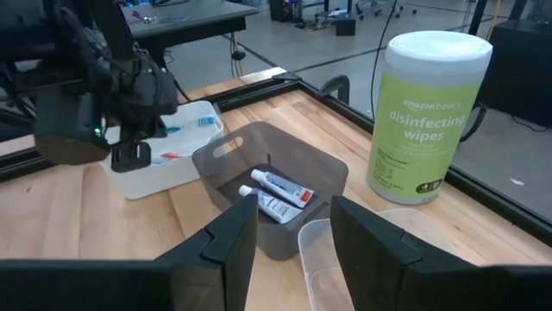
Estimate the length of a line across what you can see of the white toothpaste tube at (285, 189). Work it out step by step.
True span ~ 10.1 cm
Endpoints: (251, 175), (309, 200)
Apparent span = sqrt((309 - 251)**2 + (200 - 175)**2) = 63 px
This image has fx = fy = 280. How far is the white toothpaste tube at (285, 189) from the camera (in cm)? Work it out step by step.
Distance = focal length * true span / apparent span = 280 * 10.1 / 63 = 44.9 cm
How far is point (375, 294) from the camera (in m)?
0.070
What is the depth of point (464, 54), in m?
0.282
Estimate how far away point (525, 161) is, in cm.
170.1
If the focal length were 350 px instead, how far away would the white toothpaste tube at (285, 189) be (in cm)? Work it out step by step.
Distance = focal length * true span / apparent span = 350 * 10.1 / 63 = 56.1 cm
